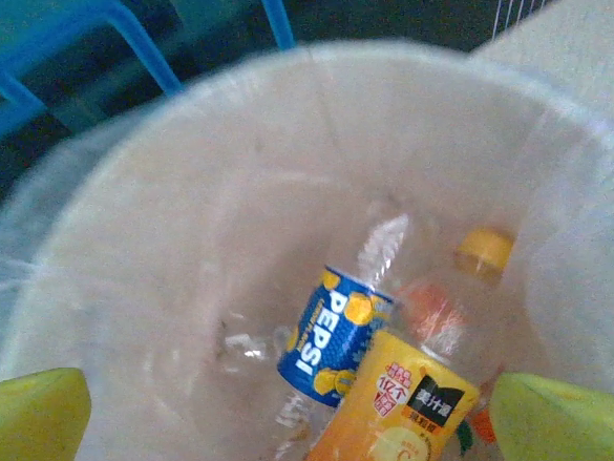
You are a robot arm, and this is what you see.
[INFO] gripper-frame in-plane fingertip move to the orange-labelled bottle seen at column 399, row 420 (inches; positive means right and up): [2.2, -4.0]
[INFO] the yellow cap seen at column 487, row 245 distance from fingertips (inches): 6.8
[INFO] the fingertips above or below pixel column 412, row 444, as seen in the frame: above
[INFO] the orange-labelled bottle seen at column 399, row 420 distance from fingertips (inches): 5.5
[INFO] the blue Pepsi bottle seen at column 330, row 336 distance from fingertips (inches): 6.4
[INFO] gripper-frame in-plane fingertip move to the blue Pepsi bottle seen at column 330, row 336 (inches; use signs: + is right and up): [1.0, -3.7]
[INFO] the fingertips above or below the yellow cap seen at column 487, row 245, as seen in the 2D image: below
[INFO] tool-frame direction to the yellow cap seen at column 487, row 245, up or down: down
